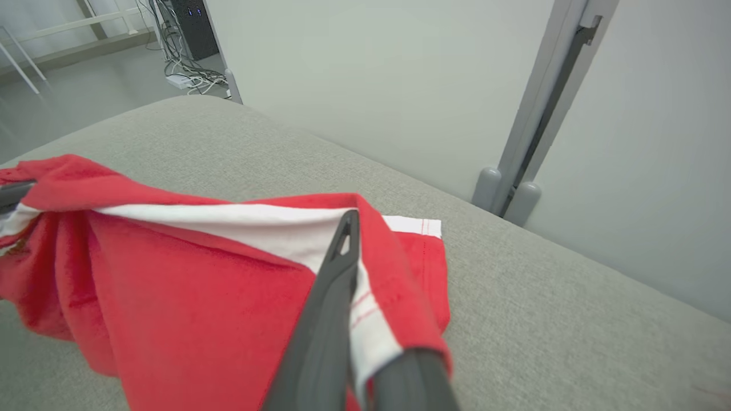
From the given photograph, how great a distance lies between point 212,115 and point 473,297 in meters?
0.458

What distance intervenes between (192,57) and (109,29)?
3.968ft

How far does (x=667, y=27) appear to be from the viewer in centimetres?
29.7

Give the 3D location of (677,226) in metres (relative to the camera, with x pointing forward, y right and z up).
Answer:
(0.386, 0.452, -0.036)

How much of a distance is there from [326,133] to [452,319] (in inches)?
27.83

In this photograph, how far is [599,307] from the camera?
216 millimetres

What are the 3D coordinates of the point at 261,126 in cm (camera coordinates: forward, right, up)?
(43.1, -15.8, 11.6)

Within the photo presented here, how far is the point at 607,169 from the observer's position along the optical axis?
41.2cm

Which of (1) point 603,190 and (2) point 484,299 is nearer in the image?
(2) point 484,299

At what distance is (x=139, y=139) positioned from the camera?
381 mm

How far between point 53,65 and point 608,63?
3.201 meters

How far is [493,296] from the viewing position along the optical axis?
0.710 feet

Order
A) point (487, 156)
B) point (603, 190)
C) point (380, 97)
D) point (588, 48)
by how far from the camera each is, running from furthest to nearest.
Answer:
1. point (380, 97)
2. point (487, 156)
3. point (603, 190)
4. point (588, 48)

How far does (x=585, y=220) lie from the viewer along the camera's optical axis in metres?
0.473

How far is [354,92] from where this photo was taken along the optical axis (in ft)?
2.182

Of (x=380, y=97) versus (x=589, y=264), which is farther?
(x=380, y=97)

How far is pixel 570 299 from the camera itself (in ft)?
0.721

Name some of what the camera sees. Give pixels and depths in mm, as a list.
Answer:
- grey post (516,148): 485 mm
